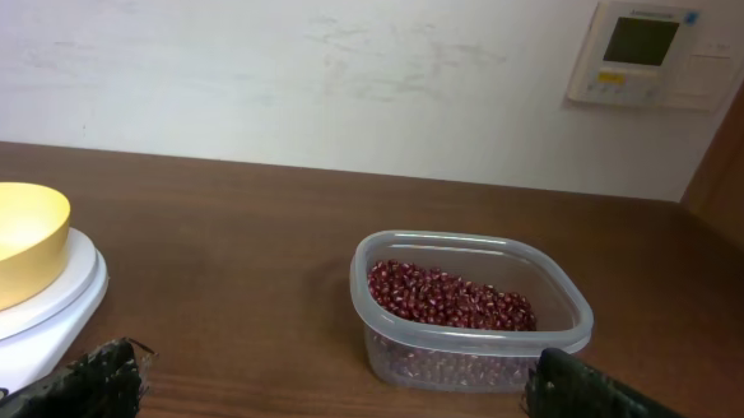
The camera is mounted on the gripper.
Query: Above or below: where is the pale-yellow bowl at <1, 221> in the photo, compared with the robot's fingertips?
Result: Above.
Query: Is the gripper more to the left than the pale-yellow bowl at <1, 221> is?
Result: Nope.
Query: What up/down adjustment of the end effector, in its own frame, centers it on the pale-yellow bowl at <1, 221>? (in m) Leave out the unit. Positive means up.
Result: -0.070
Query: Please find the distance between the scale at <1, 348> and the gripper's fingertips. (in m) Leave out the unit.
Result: 0.281
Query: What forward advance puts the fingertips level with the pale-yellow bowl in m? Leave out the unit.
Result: 0.223
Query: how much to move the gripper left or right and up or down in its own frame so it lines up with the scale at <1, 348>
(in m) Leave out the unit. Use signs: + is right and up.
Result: (-0.219, -0.117)
